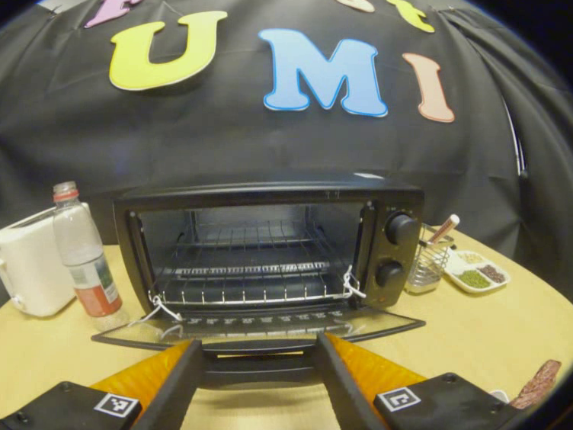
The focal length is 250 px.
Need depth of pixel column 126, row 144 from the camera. I'd say 49.8 cm.
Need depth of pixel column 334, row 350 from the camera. I'd say 11.7 cm.
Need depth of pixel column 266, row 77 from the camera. I'd say 53.8 cm.
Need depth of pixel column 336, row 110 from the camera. I'd say 59.3 cm.
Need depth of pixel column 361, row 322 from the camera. I'd say 29.5 cm.
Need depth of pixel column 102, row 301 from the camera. I'd say 23.7 cm.
